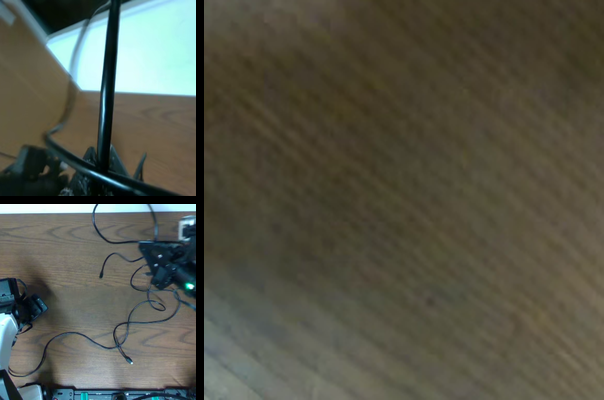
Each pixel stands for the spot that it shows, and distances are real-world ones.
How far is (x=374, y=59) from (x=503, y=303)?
6.7 cm

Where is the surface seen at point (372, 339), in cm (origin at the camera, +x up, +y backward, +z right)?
(-3.3, -16.0, -0.8)

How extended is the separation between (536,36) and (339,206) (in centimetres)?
5.9

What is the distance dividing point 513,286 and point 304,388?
0.056 m

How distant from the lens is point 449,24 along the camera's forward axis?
15.1 centimetres

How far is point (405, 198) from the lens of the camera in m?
0.156

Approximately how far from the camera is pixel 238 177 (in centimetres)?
14.4

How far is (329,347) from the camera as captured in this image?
6.21 inches

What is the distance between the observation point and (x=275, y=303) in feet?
0.499

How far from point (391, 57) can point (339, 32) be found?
13 millimetres

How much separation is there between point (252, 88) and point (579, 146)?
0.079 m

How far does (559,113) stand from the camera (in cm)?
16.2

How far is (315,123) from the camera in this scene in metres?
0.147

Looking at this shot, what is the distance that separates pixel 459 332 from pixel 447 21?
0.241 ft

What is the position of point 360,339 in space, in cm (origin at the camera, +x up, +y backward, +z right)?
(-3.3, -15.9, -1.1)

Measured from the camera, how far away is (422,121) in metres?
0.153

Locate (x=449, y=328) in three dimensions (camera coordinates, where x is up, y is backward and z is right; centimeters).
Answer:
(-3.1, -16.5, 1.0)

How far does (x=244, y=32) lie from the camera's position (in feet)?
0.456
